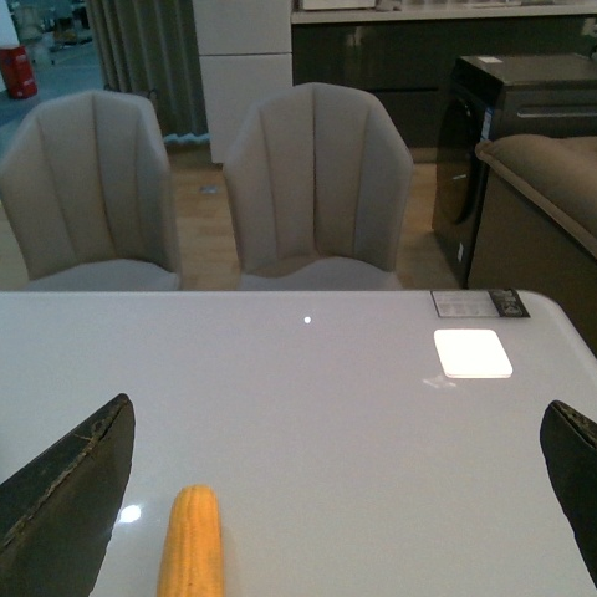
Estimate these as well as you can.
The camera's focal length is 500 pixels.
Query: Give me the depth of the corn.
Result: 37.2 centimeters.
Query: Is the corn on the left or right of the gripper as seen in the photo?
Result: Left.
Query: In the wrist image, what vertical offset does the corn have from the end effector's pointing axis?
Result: 28.7 centimeters down.
